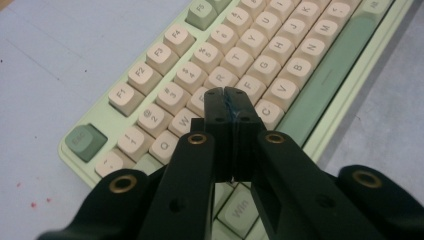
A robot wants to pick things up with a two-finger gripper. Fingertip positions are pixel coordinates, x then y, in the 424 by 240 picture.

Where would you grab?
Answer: [[70, 174], [103, 113]]

